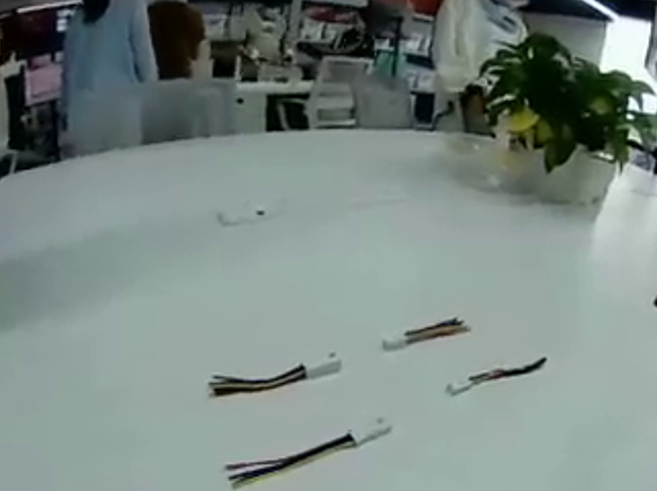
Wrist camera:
Operator: what depth is the potted green plant seen at [570, 113] at
I need it in cm. Number only.
Robot: 66.8
Operator: what depth is the point at [265, 115] at
I need it in cm. Number only.
Robot: 295.3
Operator: what depth is the round white table seen at [62, 342] at
I need it in cm. Number only.
Robot: 30.8
Operator: what depth is the point at [645, 381] at
I need it in cm. Number only.
Robot: 28.4
